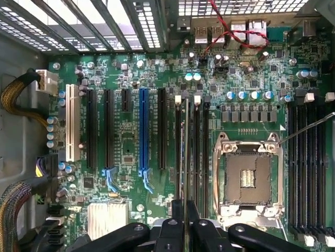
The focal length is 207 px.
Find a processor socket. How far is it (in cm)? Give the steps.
Position in the image: (248, 178)
Opposite edges: (213, 179), (283, 179)
Apparent size = 283 - 213 = 70 px
True size: about 7.8 cm
Depth = focal length * true size / apparent size = 207 * 7.8 / 70 = 23.1 cm
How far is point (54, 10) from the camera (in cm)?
15.4
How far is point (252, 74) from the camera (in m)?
0.230
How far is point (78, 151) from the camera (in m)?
0.237
